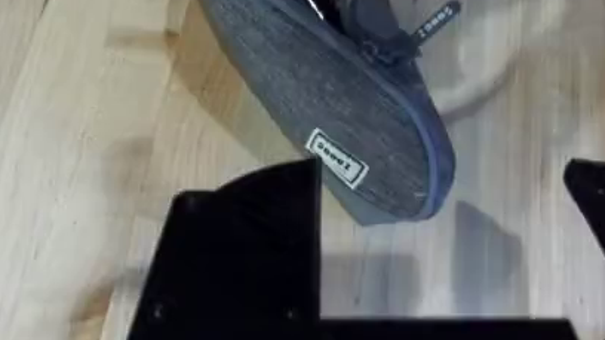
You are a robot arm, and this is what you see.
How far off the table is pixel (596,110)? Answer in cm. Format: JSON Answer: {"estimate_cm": 0.0}
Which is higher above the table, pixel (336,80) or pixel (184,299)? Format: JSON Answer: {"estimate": "pixel (184,299)"}
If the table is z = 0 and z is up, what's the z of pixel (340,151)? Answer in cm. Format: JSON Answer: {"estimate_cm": 4.6}
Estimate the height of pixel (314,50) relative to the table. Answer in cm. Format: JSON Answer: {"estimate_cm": 8.4}
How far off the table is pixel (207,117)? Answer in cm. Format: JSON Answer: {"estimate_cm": 0.0}
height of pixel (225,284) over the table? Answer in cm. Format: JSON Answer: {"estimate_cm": 23.0}
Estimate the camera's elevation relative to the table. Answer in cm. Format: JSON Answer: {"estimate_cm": 32.8}
